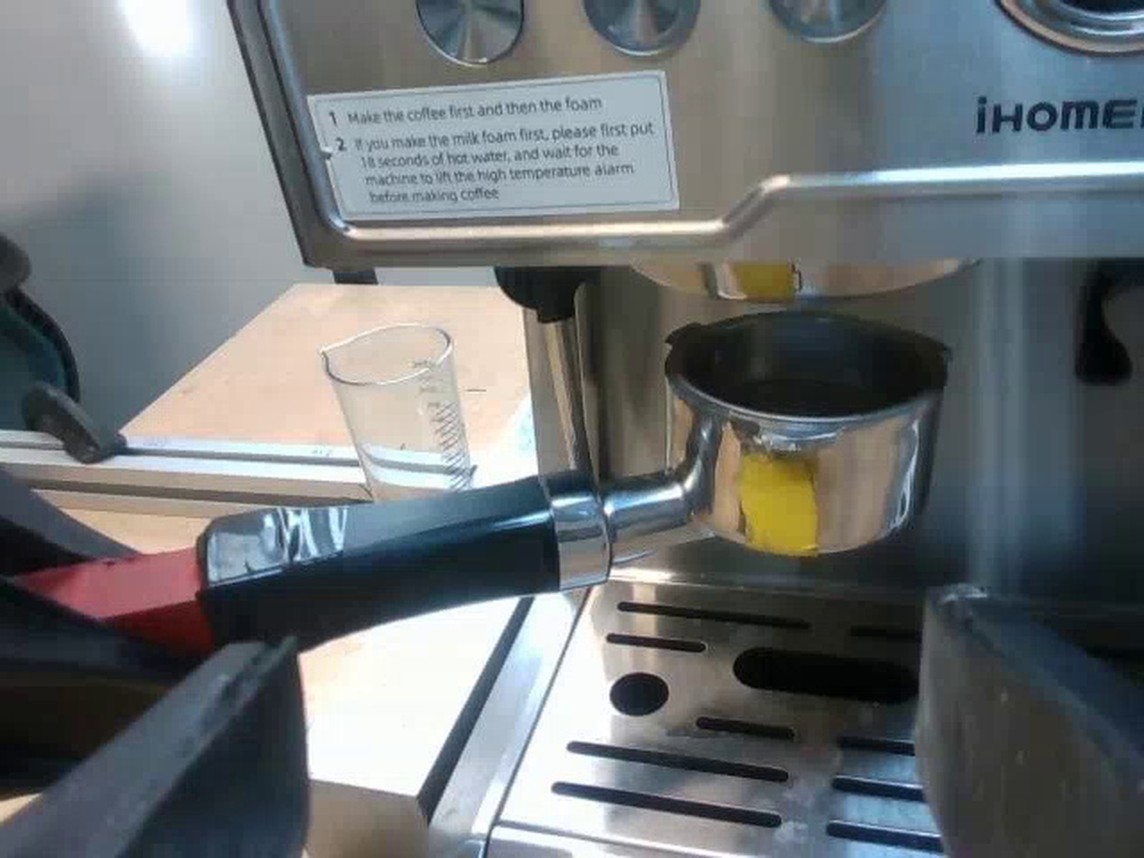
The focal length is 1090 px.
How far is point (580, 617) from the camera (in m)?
0.382
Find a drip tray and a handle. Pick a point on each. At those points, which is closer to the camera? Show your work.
Drip tray: at (717, 723), depth ≈ 33.4 cm
Handle: at (315, 576), depth ≈ 21.8 cm
Depths: 21.8 < 33.4
Closer: handle
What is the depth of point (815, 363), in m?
0.263
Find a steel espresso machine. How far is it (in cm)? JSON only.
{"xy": [799, 236], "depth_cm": 19.9}
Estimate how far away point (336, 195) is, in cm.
22.0
